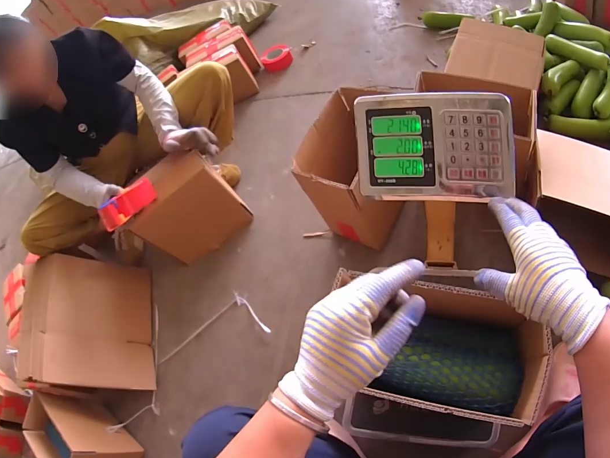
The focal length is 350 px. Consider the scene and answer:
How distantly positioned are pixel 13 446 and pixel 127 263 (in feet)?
2.932

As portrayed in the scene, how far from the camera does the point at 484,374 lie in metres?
0.387

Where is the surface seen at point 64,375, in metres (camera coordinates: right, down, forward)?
(-0.588, 0.349, 0.660)

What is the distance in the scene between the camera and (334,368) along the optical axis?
0.849 feet

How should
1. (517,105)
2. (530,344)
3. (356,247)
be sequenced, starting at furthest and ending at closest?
(356,247) → (517,105) → (530,344)

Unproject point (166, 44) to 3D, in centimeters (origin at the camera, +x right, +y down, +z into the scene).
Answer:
(-55.3, -77.5, 123.6)

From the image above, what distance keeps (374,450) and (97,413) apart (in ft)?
2.421

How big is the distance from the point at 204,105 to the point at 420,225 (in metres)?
0.603

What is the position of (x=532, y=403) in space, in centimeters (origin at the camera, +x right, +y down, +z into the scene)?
(26.2, 18.8, 30.0)

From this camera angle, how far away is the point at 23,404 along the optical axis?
2.881 feet

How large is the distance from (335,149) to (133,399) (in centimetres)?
82.6

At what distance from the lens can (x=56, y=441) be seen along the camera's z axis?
25.33 inches

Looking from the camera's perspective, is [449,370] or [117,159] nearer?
[449,370]

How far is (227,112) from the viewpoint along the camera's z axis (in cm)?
89.6

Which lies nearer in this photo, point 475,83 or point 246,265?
point 475,83

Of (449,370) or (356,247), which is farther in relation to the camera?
(356,247)

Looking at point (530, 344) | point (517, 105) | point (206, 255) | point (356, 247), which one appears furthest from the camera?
point (206, 255)

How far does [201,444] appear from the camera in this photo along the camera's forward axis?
1.011ft

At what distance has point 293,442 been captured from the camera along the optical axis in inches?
9.86

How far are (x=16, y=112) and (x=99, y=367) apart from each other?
2.268 ft

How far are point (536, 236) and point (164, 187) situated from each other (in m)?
0.742

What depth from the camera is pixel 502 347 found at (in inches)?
17.93

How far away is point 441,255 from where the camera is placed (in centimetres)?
69.4
